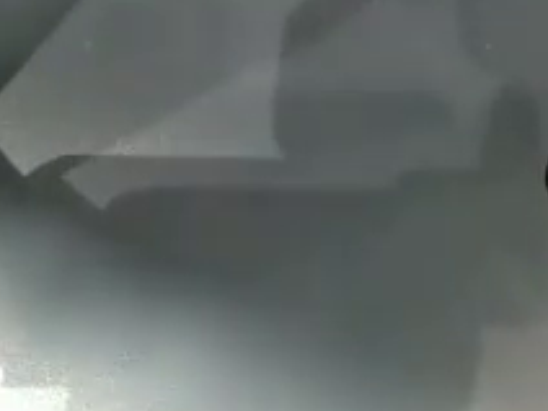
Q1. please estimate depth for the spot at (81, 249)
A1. 0.144 m

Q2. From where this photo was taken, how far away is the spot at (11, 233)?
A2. 0.143 m

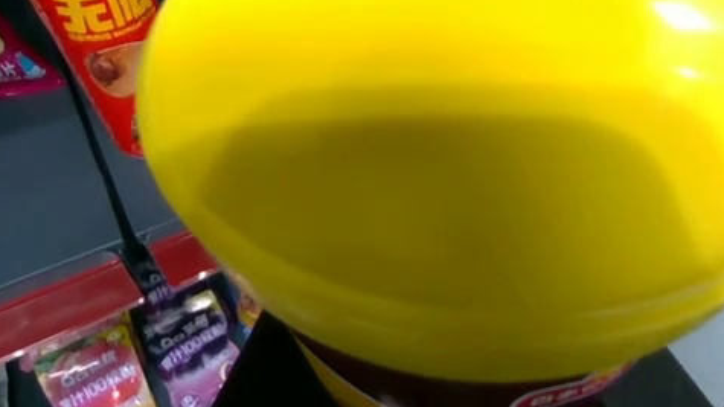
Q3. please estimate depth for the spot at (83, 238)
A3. 0.347 m

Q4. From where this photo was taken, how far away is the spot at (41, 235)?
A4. 0.348 m

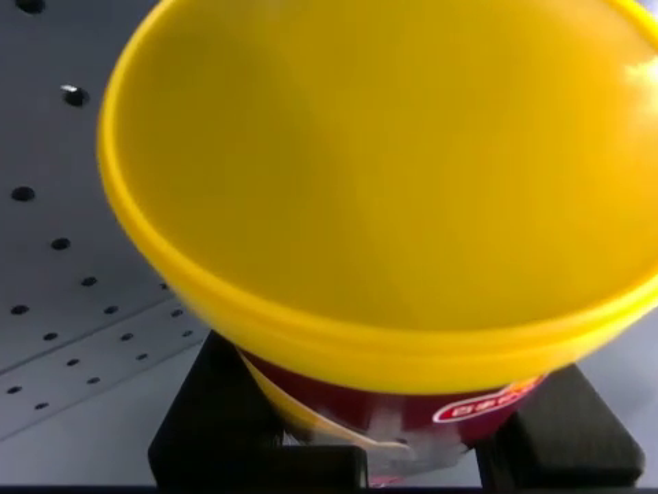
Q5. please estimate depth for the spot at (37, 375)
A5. 0.209 m

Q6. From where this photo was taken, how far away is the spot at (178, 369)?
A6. 0.248 m

